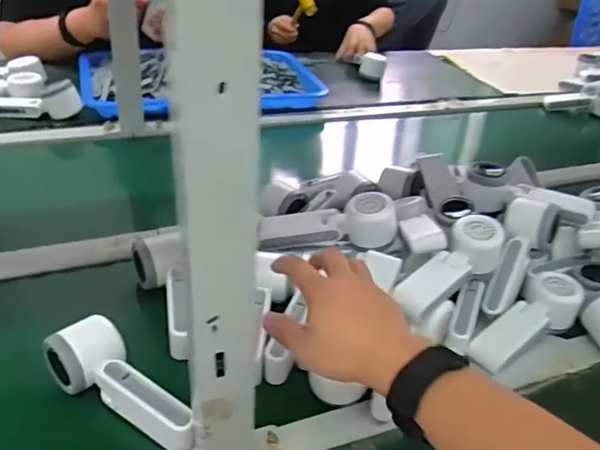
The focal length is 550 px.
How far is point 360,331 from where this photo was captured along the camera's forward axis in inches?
15.89

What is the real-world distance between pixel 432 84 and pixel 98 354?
50.01 inches

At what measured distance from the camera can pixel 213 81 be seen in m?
0.27

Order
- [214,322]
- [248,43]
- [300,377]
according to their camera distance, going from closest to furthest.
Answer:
[248,43], [214,322], [300,377]

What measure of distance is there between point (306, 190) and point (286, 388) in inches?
12.39

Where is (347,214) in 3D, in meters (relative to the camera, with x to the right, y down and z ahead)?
(0.057, -0.012, 0.652)

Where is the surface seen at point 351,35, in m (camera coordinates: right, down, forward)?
(0.134, -0.487, 1.409)

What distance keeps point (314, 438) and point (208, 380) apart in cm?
15.4

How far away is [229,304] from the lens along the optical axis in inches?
13.75

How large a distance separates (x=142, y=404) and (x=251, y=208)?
10.16 inches

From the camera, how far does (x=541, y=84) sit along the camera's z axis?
1350 mm

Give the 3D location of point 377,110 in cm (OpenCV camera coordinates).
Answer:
(17.0, -25.0, 119.1)

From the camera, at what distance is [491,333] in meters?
0.58

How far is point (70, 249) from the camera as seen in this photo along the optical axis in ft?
2.28

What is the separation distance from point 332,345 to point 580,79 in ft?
4.07

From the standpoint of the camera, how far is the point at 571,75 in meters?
1.39

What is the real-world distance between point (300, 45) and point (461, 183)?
1.36 m

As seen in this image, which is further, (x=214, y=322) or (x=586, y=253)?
(x=586, y=253)

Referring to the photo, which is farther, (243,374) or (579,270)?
(579,270)

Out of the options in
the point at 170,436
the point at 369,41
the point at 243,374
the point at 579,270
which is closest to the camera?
the point at 243,374

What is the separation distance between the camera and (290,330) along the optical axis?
1.431ft

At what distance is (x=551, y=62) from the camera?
1.49 meters

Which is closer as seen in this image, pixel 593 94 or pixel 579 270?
pixel 579 270
